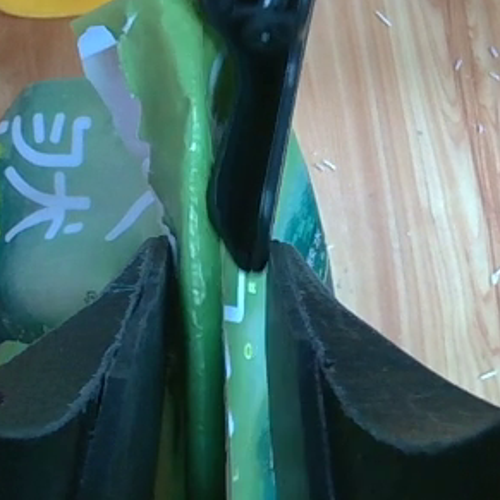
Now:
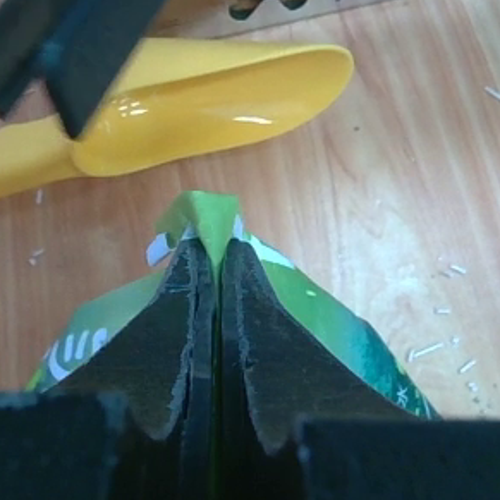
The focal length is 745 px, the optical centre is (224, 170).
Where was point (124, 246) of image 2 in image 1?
[18, 90]
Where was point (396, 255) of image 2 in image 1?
hidden
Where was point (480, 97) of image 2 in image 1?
[370, 19]
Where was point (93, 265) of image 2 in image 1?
out of view
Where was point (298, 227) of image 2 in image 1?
hidden
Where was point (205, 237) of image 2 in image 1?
moved
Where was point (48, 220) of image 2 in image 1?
out of view
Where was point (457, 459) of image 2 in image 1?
on the gripper
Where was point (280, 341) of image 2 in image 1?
on the gripper
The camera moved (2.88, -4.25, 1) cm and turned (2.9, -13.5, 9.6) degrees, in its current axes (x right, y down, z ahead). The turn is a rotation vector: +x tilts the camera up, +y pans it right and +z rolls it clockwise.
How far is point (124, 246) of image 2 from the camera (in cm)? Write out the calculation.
In image 1: (18, 90)
Lens distortion: small
Without the rotation = (18, 90) rotated by (-2.9, 13.5, -9.6) degrees = (191, 150)
Shift in y = 150 − 246 = -96 px
Pixels from centre = 150 − 170 = -20 px
Depth = (focal length × move down − pixels from centre × move ahead) / shift = (745 × (-4.25) − (-20) × 1) / (-96) = (-3166.25 − (-20)) / (-96) = -3146.25 / (-96) = 32.8 cm
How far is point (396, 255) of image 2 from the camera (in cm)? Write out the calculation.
In image 1: hidden, so can't triangulate
Depth ≈ 32.1 cm
